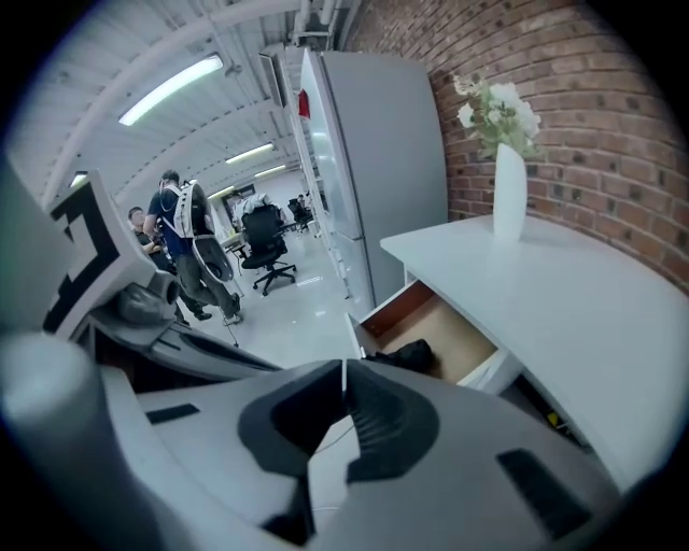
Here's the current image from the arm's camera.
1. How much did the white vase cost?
Can't tell from the photo.
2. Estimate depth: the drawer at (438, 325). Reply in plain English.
The range from the camera to the drawer at (438, 325) is 40.6 centimetres.
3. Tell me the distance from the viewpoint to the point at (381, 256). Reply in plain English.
The depth of the point at (381, 256) is 75.3 centimetres.
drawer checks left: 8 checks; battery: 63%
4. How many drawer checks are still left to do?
There are 8 drawer checks left to do.
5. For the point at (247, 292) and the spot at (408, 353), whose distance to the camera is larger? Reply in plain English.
From the camera's viewpoint, the farther of the point at (247, 292) and the spot at (408, 353) is the point at (247, 292).
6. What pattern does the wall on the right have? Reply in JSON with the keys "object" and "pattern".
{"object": "wall", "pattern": "rows of bricks"}
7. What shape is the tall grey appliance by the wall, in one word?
Rectangular
